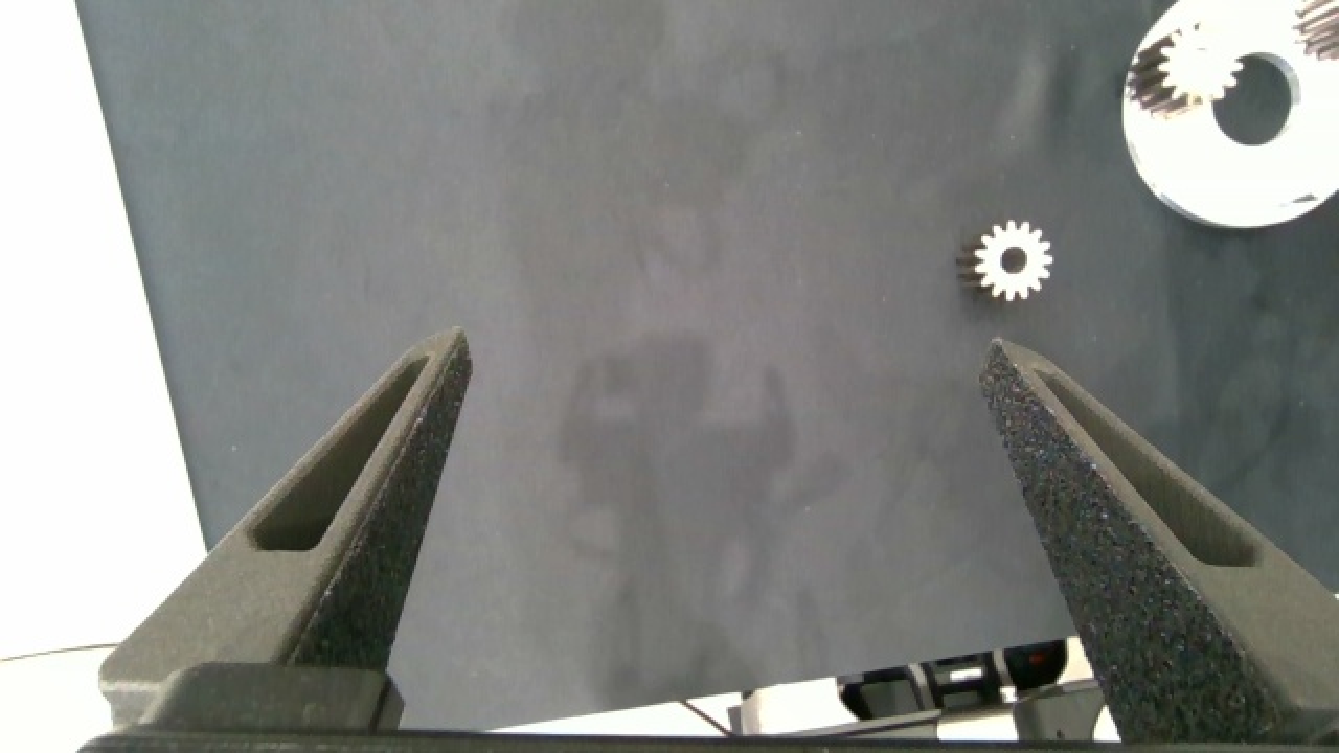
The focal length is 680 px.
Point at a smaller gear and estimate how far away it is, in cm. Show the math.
Pixel: (1011, 270)
Endpoints: (1006, 300), (1017, 225)
Size in the image = √((1017 − 1006)² + (300 − 225)²) = 76 px
Physical size ≈ 4.1 cm
Depth = focal length × physical size ÷ size in the image = 680 × 4.1 ÷ 76 = 36.7 cm
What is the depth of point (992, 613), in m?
0.408
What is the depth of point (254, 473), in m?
0.395
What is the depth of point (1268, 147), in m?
0.385
